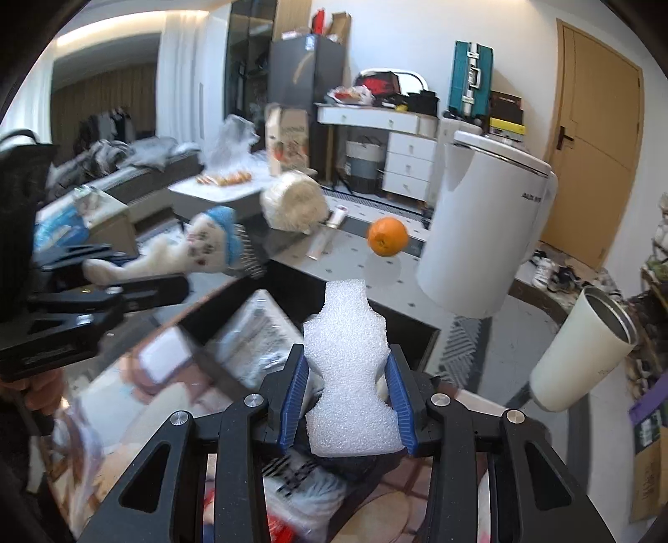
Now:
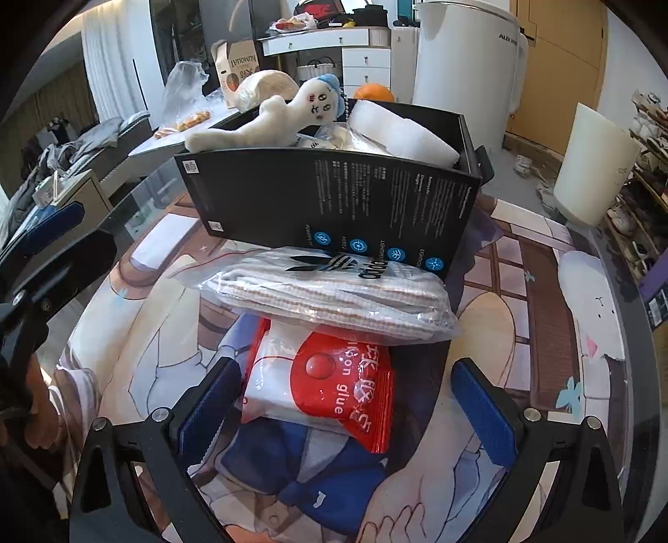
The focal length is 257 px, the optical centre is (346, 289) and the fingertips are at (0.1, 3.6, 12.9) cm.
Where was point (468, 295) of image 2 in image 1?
[376, 493]
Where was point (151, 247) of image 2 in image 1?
[157, 355]
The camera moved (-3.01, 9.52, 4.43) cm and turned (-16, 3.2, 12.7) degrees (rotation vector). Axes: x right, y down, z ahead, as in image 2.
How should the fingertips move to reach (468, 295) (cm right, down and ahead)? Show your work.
In image 1: (376, 493)
Lens distortion: too large to triangulate
Depth ≈ 14.1 cm
Right of the camera ≈ 7.3 cm
Down from the camera ≈ 0.4 cm
Offset = (right, down, depth) - fingertips = (7.3, 0.4, 14.1) - (0.1, 3.6, 12.9) = (7.2, -3.2, 1.2) cm
If I closed now, would that point be between the fingertips? no
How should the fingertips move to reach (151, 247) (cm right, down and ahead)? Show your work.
In image 1: (157, 355)
Lens distortion: too large to triangulate
Depth ≈ 17.8 cm
Right of the camera ≈ -17.5 cm
Down from the camera ≈ -3.8 cm
Offset = (right, down, depth) - fingertips = (-17.5, -3.8, 17.8) - (0.1, 3.6, 12.9) = (-17.6, -7.4, 4.9) cm
If I closed now, would that point be between the fingertips? no
